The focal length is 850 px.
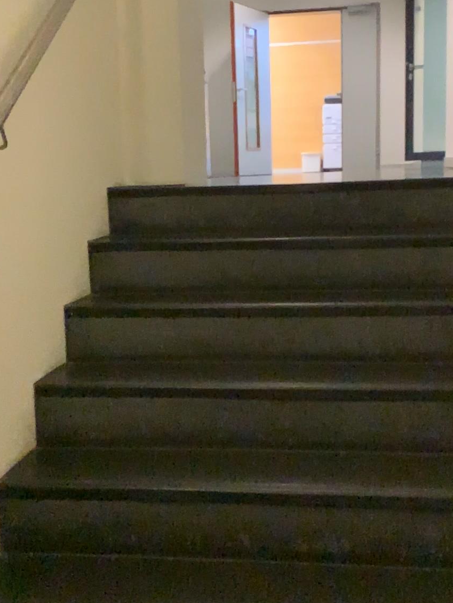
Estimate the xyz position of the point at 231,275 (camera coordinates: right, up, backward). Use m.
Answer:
(0.02, 0.08, -2.60)

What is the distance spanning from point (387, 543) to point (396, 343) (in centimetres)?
62

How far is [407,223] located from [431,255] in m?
0.17

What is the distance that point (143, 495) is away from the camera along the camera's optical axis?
1.99 m

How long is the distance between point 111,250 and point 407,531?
4.44ft

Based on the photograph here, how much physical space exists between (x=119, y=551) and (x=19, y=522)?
248 mm

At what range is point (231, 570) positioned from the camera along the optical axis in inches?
74.6

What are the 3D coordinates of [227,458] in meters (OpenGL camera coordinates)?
(0.00, -0.39, -2.14)

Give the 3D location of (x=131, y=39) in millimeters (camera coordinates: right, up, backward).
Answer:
(-361, 1000, -3204)

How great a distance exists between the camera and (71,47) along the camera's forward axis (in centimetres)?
251

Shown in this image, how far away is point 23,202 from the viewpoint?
217cm

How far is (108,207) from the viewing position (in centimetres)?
289

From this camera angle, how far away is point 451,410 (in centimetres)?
214

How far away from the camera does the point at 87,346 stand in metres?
2.45

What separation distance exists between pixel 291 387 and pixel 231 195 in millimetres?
889

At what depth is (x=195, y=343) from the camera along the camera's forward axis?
2424 mm

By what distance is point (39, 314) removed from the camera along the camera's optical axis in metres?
2.30
